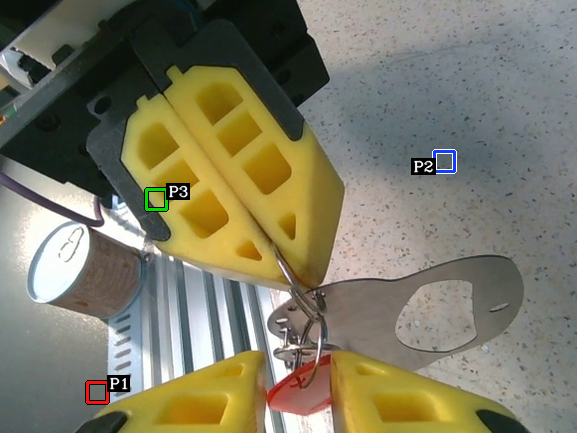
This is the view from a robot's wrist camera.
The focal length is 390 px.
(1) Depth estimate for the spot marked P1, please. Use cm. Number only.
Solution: 33.3
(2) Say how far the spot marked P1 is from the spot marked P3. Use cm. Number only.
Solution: 30.8
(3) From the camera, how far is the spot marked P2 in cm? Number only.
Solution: 29.1
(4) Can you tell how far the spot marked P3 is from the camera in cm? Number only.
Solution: 10.4
